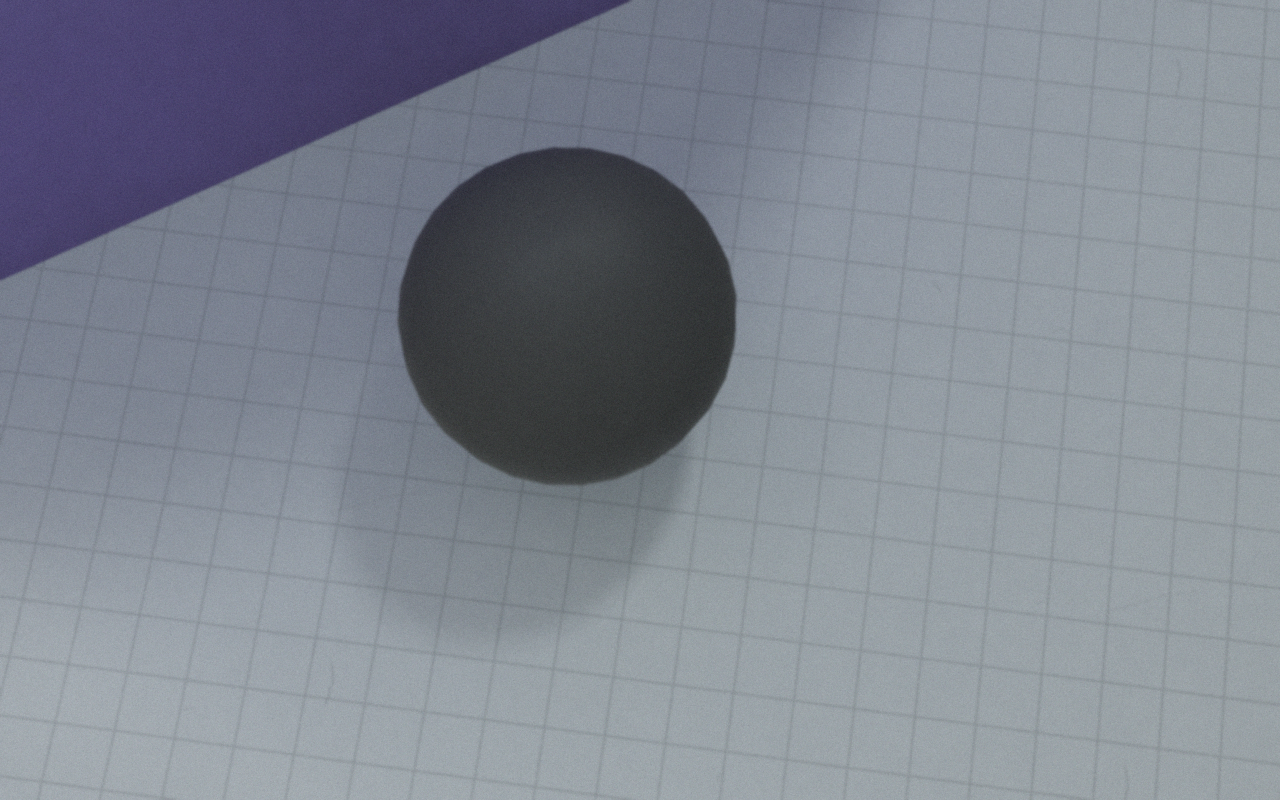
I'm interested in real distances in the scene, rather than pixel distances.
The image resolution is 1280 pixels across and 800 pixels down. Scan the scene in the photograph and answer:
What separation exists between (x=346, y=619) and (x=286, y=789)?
0.119 feet

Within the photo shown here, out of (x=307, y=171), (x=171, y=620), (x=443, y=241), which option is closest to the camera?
(x=443, y=241)

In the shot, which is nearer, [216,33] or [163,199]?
[216,33]

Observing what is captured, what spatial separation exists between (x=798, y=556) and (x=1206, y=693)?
86 millimetres

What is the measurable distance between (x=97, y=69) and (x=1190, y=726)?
24.9cm

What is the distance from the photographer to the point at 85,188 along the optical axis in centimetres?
55.3

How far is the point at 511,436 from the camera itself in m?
0.51

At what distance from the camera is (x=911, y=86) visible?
58.4 centimetres

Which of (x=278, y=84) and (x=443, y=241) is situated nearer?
(x=443, y=241)

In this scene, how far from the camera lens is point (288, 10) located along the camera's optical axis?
1.739 ft

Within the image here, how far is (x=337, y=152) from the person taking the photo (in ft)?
1.90

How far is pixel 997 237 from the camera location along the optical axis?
57.1 cm

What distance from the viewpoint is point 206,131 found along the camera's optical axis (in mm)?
556

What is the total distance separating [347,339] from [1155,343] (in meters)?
0.17

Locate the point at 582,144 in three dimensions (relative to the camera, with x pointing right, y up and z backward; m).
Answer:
(-0.012, 0.055, -0.580)

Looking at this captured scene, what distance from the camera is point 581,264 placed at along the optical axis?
19.57 inches

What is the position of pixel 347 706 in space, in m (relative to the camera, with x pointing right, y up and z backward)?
(-0.058, -0.061, -0.535)
